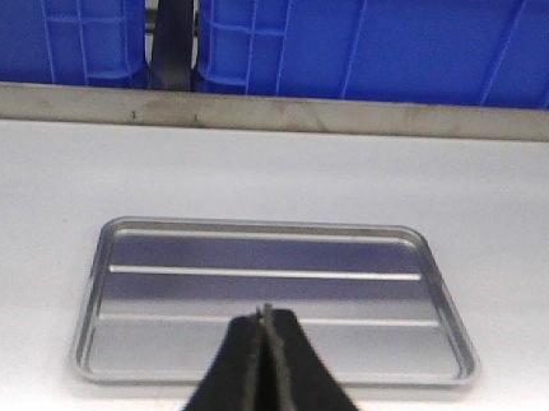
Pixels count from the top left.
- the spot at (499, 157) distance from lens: 59.9 centimeters.
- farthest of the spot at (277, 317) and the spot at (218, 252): The spot at (218, 252).
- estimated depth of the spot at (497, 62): 57.4 centimeters.
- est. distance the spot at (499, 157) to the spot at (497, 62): 8.8 centimeters.
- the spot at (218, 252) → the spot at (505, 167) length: 29.6 centimeters.
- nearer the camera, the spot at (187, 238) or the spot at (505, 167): The spot at (187, 238).
